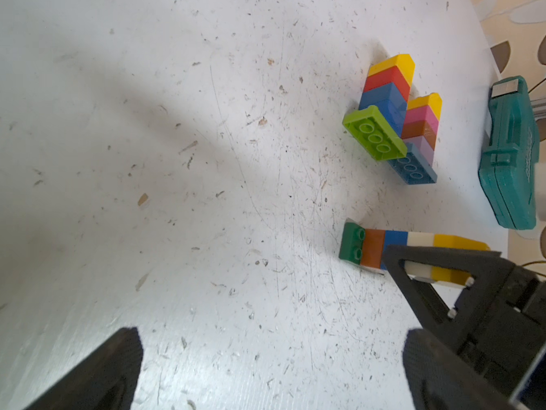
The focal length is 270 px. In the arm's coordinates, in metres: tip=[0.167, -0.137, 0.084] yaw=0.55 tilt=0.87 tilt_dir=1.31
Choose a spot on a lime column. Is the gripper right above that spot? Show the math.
Lime column: pixel (387, 91)
Going straight down, the gripper lands at: (183, 294)
Gap right in the picture ≈ 0.174 m
Gap up in the picture ≈ 0.147 m
Picture right, in the arm's axes = (cos(yaw), sin(yaw)) = (cos(0.55), sin(0.55)) = (0.853, 0.523)
Picture up, in the arm's axes = (-sin(yaw), cos(yaw)) = (-0.523, 0.853)
Move = gap right · picture right + gap up · picture up = 0.174 · (0.853, 0.523) + 0.147 · (-0.523, 0.853) = (0.072, 0.216) m
Goal = tip + move = (0.167, -0.137) + (0.072, 0.216) = (0.239, 0.079) m
Length of the move = √(0.072² + 0.216²) = 0.228 m
Lined up (within 0.02 m)? 0.228 ≥ 0.02, so no
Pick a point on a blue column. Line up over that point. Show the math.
Blue column: pixel (422, 126)
Going straight down, the gripper lands at: (183, 294)
Gap right in the picture ≈ 0.242 m
Gap up in the picture ≈ 0.129 m
Picture right, in the arm's axes = (cos(yaw), sin(yaw)) = (cos(0.55), sin(0.55)) = (0.853, 0.523)
Picture up, in the arm's axes = (-sin(yaw), cos(yaw)) = (-0.523, 0.853)
Move = gap right · picture right + gap up · picture up = 0.242 · (0.853, 0.523) + 0.129 · (-0.523, 0.853) = (0.139, 0.237) m
Goal = tip + move = (0.167, -0.137) + (0.139, 0.237) = (0.306, 0.100) m
Length of the move = √(0.139² + 0.237²) = 0.275 m
Already lined up (within 0.02 m)? 0.275 ≥ 0.02, so no
